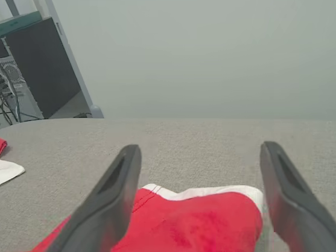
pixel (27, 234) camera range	306mm
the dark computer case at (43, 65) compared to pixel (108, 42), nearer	pixel (108, 42)
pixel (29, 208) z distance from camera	342mm
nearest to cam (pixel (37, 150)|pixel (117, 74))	pixel (37, 150)
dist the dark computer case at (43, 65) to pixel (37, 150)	1354mm
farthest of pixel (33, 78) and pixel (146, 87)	pixel (33, 78)
